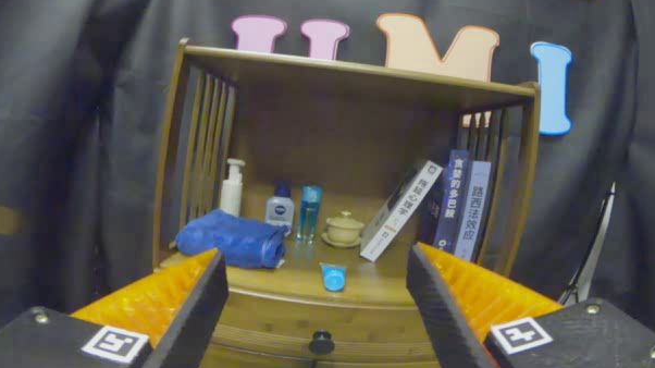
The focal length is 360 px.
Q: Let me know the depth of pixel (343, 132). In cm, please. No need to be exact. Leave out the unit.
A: 84
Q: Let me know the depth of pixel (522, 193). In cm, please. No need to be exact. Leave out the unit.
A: 50
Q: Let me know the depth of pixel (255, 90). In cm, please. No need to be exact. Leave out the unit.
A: 82
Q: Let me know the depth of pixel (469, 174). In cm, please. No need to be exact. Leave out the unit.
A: 60
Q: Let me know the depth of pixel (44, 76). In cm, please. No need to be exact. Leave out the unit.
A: 53
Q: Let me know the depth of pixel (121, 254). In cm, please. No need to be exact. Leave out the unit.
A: 85
